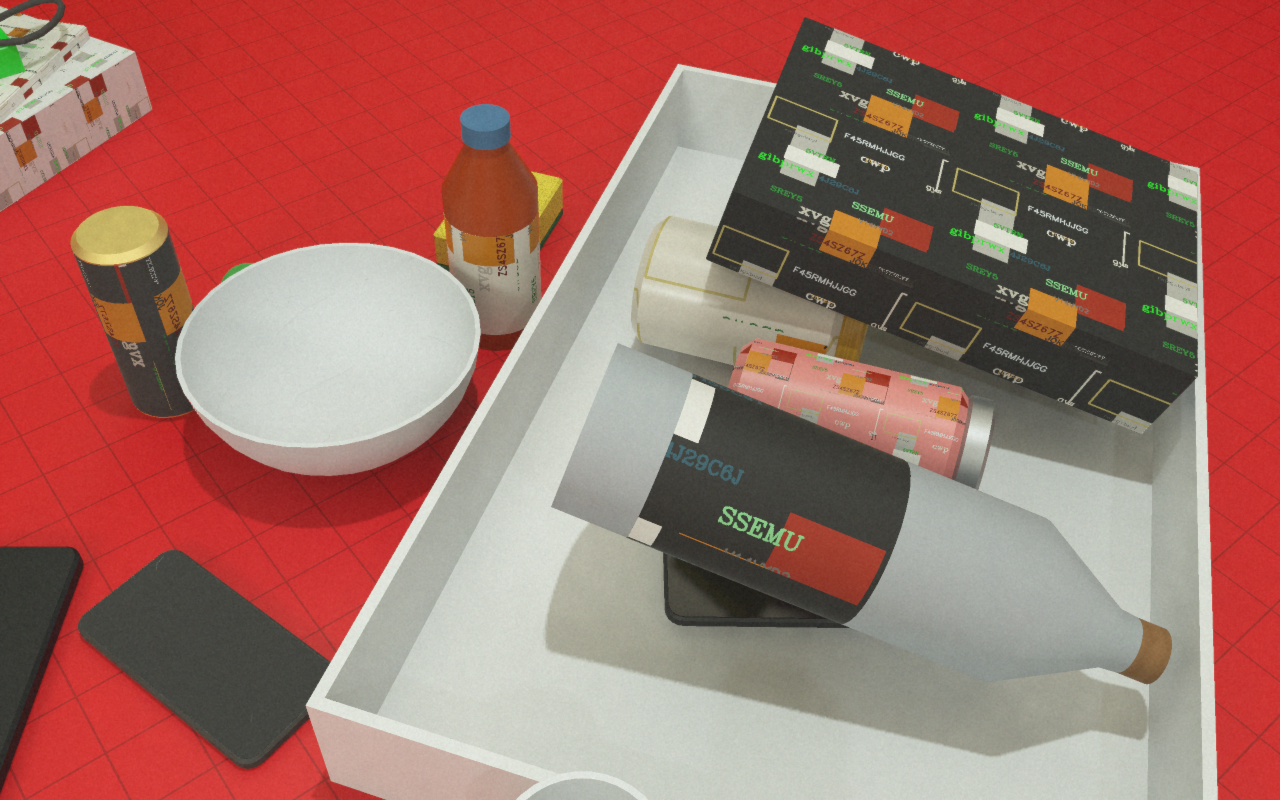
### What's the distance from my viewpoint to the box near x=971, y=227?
69.8 centimeters

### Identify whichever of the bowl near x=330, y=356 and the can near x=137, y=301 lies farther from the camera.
the bowl

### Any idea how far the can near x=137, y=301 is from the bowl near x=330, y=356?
13.8 centimeters

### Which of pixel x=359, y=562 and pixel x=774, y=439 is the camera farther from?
pixel x=359, y=562

